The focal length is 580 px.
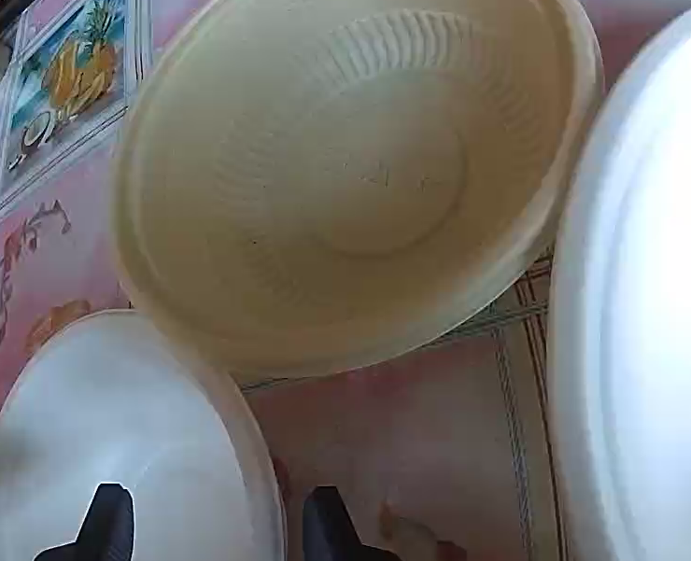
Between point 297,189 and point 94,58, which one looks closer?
point 297,189

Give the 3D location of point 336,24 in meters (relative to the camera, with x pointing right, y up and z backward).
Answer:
(0.001, 0.088, -0.185)

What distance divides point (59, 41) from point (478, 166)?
323mm

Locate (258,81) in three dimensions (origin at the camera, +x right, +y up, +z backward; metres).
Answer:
(-0.028, 0.071, -0.193)

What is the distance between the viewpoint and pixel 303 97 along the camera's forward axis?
202 mm

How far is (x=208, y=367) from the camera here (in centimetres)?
13.0

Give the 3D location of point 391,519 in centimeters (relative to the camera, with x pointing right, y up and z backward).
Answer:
(1.5, -6.4, -14.7)

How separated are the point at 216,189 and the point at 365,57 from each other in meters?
0.071

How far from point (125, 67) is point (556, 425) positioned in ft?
0.925

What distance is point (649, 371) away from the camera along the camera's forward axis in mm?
92

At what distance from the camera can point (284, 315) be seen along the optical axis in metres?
0.141

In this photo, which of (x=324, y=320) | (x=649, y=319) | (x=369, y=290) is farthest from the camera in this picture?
(x=369, y=290)

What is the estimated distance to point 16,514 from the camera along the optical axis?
0.538 ft

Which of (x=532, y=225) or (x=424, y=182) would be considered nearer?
(x=532, y=225)

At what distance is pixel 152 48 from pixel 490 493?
26.1cm

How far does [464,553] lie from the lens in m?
0.136

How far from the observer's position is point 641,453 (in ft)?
0.280

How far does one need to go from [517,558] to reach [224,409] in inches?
3.28

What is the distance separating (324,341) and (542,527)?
0.245 ft

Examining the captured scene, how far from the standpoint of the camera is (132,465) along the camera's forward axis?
0.180 m

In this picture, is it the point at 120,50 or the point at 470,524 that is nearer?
the point at 470,524

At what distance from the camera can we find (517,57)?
14.8 centimetres

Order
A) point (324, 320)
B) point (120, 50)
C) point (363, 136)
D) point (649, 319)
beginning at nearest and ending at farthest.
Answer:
point (649, 319) < point (324, 320) < point (363, 136) < point (120, 50)
